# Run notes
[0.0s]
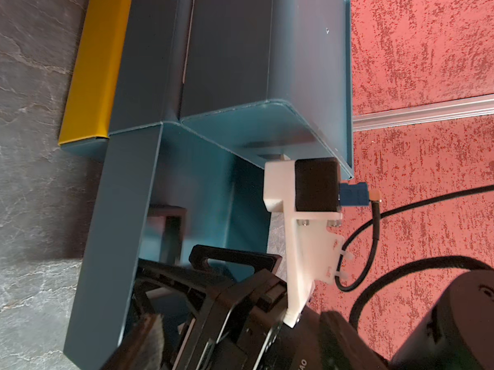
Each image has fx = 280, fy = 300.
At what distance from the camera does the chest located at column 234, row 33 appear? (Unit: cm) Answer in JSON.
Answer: {"value_cm": 16.1}
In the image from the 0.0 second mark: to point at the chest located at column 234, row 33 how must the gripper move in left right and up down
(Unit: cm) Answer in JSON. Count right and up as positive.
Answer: {"right_cm": -0.4, "up_cm": 8.2}
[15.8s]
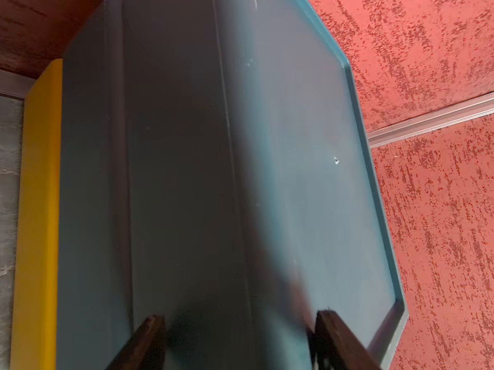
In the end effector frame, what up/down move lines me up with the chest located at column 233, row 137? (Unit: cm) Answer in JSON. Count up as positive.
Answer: {"up_cm": 5.7}
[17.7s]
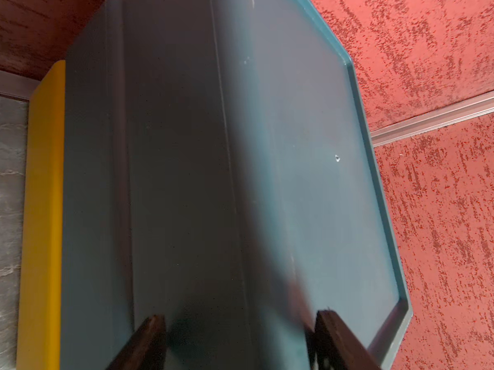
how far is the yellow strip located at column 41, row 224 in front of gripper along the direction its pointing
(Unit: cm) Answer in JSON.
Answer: {"value_cm": 8.6}
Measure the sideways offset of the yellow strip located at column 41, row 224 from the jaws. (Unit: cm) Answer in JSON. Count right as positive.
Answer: {"right_cm": -13.3}
